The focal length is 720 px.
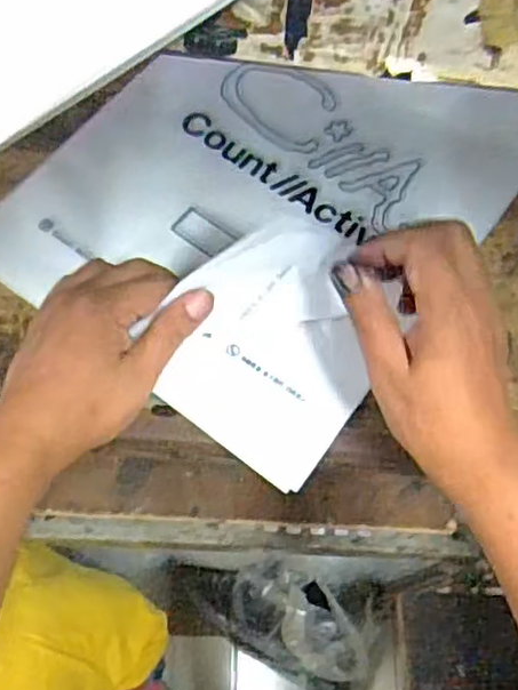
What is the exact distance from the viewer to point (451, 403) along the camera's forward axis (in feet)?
1.204

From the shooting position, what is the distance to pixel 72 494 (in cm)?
73.8

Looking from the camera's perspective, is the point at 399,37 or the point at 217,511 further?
the point at 217,511

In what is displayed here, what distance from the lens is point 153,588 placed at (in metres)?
1.334

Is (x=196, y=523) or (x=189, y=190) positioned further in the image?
(x=196, y=523)

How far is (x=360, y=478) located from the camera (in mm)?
776

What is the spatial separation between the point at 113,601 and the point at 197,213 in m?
0.744

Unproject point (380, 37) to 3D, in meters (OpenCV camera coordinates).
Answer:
(0.027, -0.070, 0.171)

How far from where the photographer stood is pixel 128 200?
50.6cm

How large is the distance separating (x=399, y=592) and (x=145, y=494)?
74.7 centimetres

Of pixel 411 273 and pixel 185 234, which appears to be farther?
pixel 185 234

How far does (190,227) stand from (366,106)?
0.173 m

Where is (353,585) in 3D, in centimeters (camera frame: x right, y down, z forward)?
(16.8, 42.7, 126.6)

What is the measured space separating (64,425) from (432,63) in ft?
0.867

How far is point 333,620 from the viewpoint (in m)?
1.202

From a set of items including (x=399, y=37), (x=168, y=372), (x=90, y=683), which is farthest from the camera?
(x=90, y=683)

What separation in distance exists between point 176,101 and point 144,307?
195 millimetres

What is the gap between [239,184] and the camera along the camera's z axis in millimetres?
517

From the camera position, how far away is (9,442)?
0.355m

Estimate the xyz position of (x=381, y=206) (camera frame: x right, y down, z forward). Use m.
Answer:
(0.086, -0.097, 0.520)

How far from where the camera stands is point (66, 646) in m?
0.940

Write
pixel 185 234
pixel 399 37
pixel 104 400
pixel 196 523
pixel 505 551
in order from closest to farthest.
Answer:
pixel 399 37, pixel 505 551, pixel 104 400, pixel 185 234, pixel 196 523

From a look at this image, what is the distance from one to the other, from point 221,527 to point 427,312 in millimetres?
453
